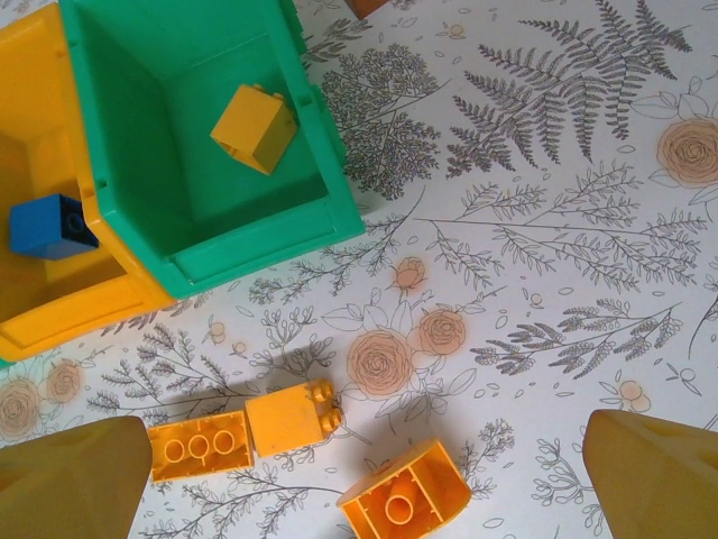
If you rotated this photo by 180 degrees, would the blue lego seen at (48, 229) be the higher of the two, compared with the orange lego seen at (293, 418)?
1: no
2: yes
1
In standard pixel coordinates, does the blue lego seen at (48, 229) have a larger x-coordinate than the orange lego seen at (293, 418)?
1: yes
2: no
2
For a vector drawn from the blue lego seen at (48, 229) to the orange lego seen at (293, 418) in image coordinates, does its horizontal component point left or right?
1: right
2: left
1
